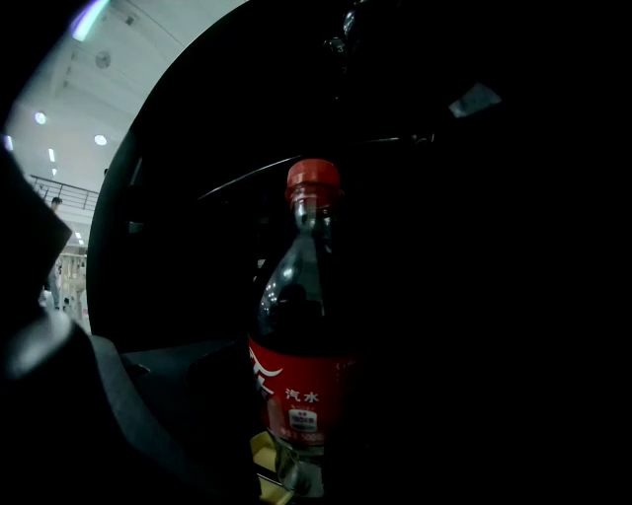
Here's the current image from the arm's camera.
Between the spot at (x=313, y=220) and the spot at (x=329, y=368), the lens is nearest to the spot at (x=329, y=368).
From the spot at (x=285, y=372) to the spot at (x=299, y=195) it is 0.117 m.
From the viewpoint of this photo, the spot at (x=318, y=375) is 0.072 m away.
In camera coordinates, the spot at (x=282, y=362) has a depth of 0.077 m.
